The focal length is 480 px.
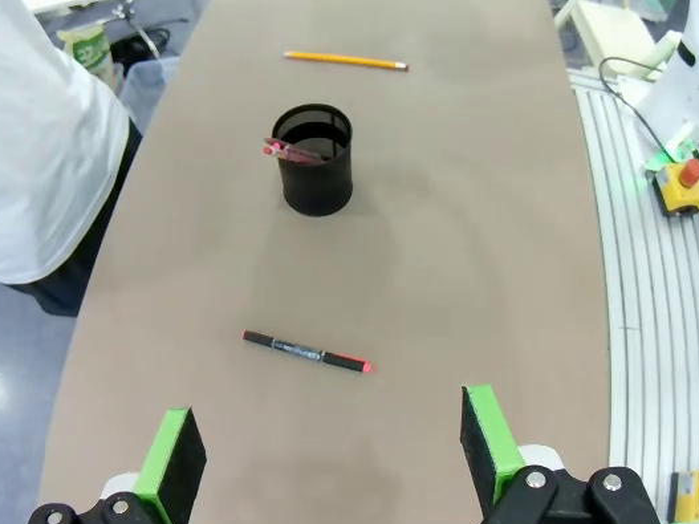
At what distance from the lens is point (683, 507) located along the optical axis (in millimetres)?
476

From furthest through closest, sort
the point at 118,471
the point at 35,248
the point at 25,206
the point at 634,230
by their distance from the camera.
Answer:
the point at 634,230 → the point at 35,248 → the point at 25,206 → the point at 118,471

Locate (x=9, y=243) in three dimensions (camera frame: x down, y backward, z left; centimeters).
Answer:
(-3.0, -56.3, 47.8)

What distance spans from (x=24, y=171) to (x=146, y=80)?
149.1 cm

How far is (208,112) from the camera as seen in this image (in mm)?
624

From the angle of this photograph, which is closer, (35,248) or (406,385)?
(406,385)

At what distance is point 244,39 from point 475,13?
1.245 ft

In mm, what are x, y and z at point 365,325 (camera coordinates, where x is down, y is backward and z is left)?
(66, -497, -17)

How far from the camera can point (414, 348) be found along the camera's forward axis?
1.595ft

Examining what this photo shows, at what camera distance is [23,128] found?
507mm

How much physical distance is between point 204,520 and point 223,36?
678 mm

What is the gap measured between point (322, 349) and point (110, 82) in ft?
5.539

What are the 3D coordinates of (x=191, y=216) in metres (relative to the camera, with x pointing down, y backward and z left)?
(-0.055, -0.554, 0.188)

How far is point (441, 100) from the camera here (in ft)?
2.062

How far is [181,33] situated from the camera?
2013mm

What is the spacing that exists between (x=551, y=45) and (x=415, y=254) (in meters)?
0.456

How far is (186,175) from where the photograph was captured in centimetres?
57.9

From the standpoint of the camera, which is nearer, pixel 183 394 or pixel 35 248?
pixel 183 394

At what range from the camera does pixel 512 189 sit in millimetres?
568

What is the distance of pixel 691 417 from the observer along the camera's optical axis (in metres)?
0.567

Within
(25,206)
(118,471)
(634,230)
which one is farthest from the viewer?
(634,230)

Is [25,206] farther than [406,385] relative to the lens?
Yes

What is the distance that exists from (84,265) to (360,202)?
46.5 cm
